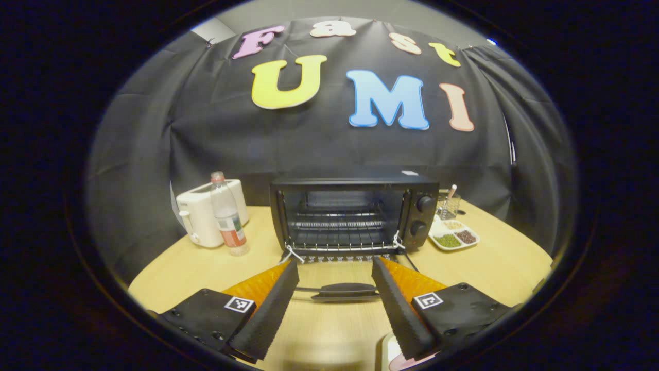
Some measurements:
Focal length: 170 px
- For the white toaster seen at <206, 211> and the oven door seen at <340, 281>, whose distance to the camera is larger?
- The white toaster.
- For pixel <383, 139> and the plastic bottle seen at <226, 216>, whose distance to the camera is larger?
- Pixel <383, 139>.
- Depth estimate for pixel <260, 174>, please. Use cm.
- Around 65.0cm.
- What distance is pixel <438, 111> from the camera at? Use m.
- Around 0.566m.
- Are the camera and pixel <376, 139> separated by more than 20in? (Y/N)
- Y.
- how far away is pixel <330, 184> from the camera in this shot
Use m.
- Around 0.303m.
